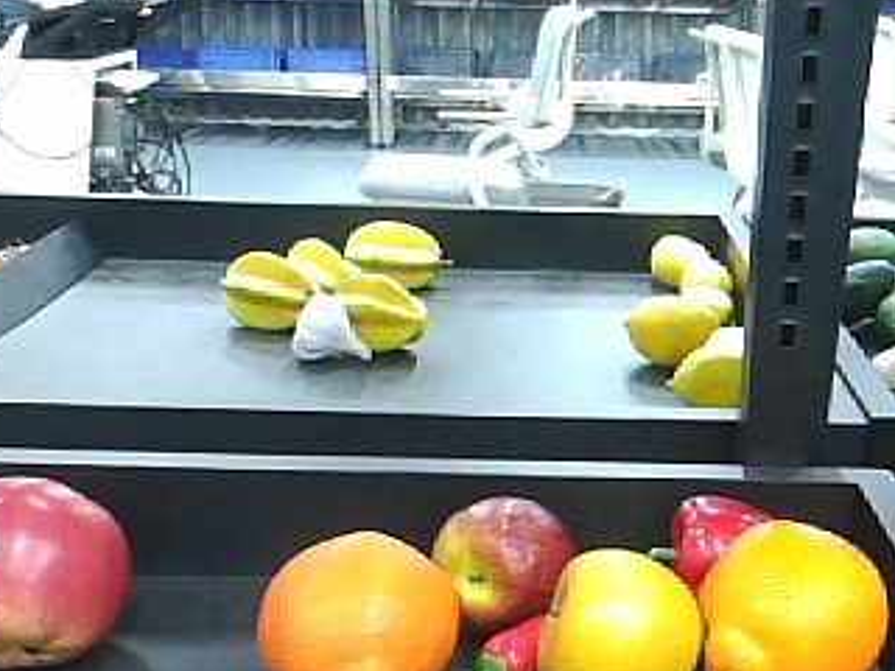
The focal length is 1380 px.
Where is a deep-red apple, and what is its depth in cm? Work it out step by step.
Position in the image: (29, 585)
Edges: (29, 479), (29, 666)
Size in pixels = 666 - 479 = 187 px
Actual size ≈ 9.4 cm
Depth = focal length * actual size / size in pixels = 1380 * 9.4 / 187 = 69.4 cm
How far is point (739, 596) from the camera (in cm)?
66.9
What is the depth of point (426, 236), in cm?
146.7
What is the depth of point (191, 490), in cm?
80.5
